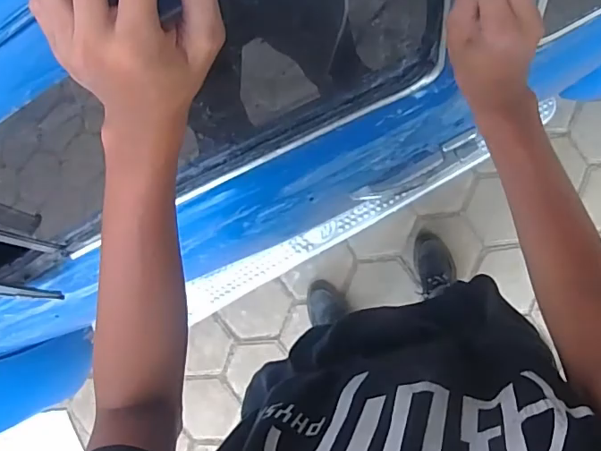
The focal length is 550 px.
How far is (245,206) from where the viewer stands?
0.667m

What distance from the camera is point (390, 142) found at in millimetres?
654

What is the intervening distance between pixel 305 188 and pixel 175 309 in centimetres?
31.8

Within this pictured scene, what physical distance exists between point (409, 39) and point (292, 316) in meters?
1.091

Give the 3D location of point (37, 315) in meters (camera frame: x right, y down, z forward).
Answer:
(-0.388, 0.137, 0.734)

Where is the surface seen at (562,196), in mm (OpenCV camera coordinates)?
(199, -20, 386)

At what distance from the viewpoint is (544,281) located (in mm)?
395

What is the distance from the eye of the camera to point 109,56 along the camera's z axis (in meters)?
0.242

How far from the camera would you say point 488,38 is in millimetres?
337

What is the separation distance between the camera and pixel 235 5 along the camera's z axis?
36.0cm

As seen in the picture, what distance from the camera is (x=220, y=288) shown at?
51.19 inches

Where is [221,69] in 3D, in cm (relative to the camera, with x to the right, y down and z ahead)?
(-6.7, -12.4, 43.1)

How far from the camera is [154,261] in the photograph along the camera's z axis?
1.143ft

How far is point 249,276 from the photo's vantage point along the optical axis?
1324 mm

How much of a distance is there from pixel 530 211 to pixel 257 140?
0.308 m

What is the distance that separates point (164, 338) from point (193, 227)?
0.294m
